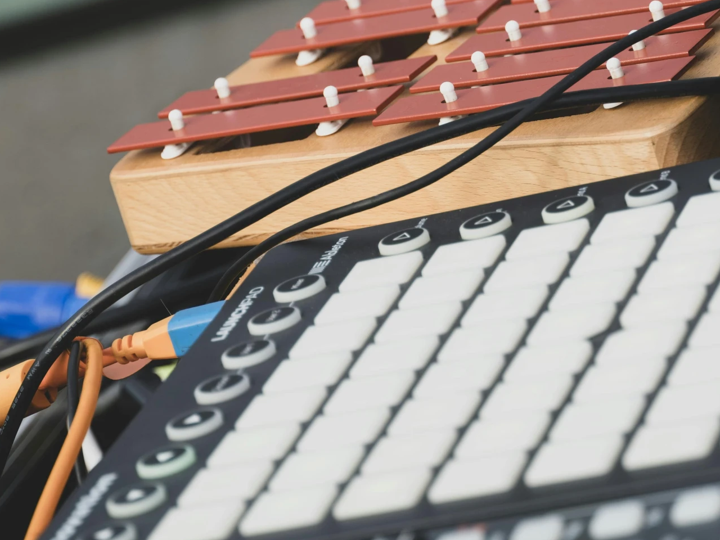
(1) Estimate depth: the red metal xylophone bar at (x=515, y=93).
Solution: 71.5 cm
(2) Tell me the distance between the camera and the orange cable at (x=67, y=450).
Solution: 62.9 cm
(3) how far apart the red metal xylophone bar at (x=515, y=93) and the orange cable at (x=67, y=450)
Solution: 18.4 cm
